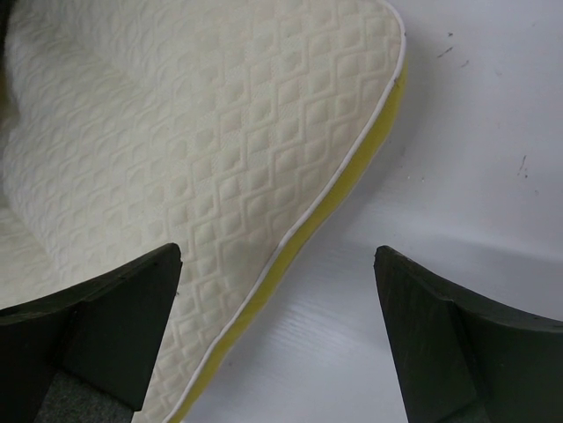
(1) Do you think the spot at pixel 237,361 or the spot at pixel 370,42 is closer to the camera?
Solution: The spot at pixel 370,42.
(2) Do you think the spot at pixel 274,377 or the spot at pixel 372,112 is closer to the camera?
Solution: The spot at pixel 372,112.
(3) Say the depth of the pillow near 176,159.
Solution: About 17.7 cm.
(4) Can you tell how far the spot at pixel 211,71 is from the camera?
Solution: About 17.5 cm.
